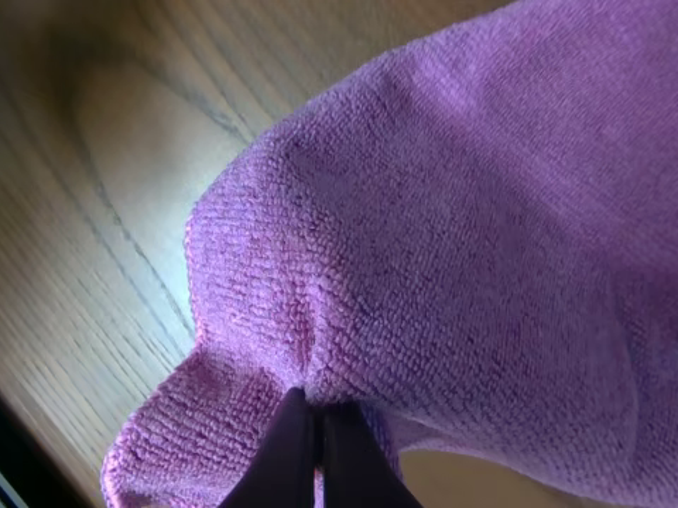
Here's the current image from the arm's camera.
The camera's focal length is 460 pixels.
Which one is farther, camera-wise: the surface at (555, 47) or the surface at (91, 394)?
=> surface at (91, 394)
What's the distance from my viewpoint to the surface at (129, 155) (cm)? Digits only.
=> 20
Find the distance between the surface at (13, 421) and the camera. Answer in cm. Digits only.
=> 24
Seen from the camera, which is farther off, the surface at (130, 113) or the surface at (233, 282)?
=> surface at (130, 113)
